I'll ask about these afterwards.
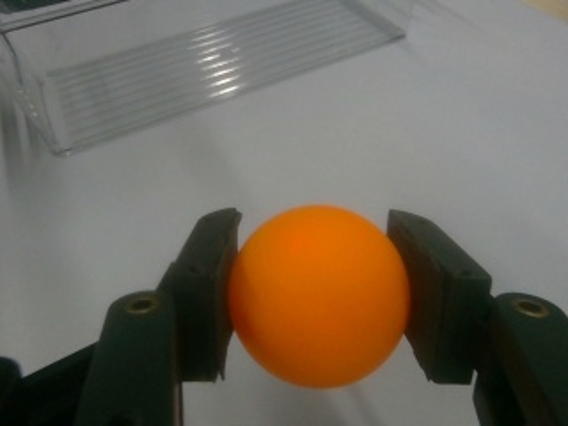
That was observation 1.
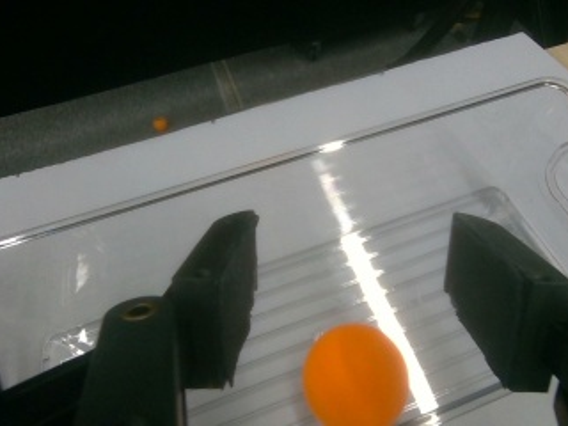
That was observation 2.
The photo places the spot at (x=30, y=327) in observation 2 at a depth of 18.1 centimetres.
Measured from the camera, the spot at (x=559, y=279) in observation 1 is 16.5 centimetres away.
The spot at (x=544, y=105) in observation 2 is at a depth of 15.8 centimetres.
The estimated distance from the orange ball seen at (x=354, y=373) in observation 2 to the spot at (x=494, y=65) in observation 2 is 25.3 centimetres.
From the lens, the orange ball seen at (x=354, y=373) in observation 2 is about 13.5 centimetres away.
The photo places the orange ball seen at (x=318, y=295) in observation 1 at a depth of 6.2 centimetres.
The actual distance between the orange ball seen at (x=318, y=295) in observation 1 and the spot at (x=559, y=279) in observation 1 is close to 15.3 centimetres.
